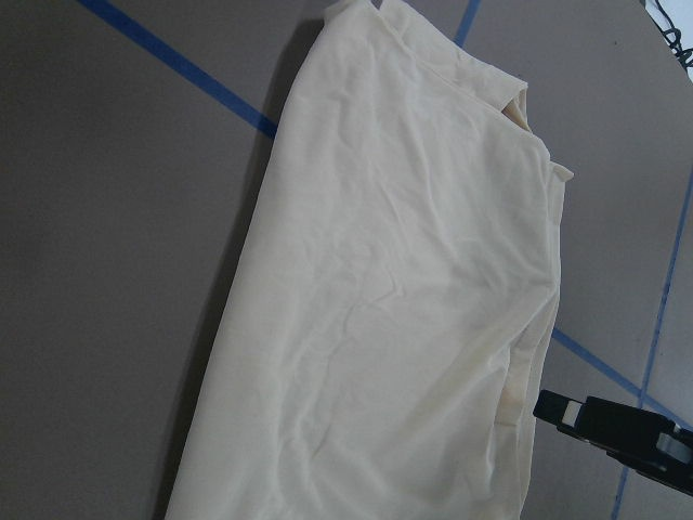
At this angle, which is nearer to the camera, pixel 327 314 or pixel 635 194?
pixel 327 314

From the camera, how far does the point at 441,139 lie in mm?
379

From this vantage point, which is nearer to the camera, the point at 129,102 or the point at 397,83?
the point at 129,102

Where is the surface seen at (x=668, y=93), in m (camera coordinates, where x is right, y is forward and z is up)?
(0.386, 0.601, 0.203)

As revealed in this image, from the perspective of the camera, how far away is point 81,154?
0.252m

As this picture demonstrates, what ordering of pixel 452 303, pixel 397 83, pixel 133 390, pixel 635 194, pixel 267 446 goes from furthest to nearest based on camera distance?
1. pixel 635 194
2. pixel 452 303
3. pixel 397 83
4. pixel 267 446
5. pixel 133 390

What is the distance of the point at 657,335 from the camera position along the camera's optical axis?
22.54 inches

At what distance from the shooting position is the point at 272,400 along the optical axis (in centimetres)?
29.2

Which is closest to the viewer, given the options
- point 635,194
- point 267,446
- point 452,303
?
point 267,446

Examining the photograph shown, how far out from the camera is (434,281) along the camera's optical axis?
0.376 m

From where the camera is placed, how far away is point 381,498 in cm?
34.6

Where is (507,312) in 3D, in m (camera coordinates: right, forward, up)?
(0.133, 0.418, -0.041)

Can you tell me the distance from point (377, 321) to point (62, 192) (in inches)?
7.98

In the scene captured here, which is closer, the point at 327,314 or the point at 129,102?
the point at 129,102

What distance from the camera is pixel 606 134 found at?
0.522 metres

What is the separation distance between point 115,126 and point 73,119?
0.064 feet

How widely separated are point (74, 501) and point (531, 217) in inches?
15.09

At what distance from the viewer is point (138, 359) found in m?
0.265

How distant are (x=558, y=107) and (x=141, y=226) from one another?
0.396m

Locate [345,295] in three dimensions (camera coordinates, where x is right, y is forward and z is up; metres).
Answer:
(-0.001, 0.329, -0.021)

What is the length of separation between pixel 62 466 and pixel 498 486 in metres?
0.318

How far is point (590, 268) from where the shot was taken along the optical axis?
0.501 m

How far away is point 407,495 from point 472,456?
2.55 inches
